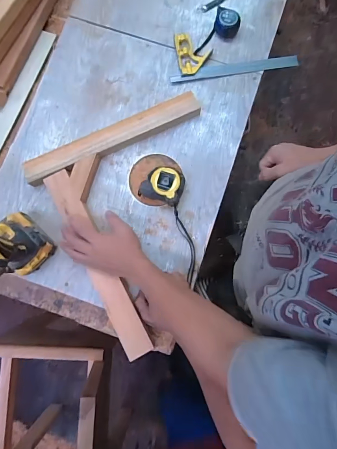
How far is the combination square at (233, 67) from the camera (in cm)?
71.7
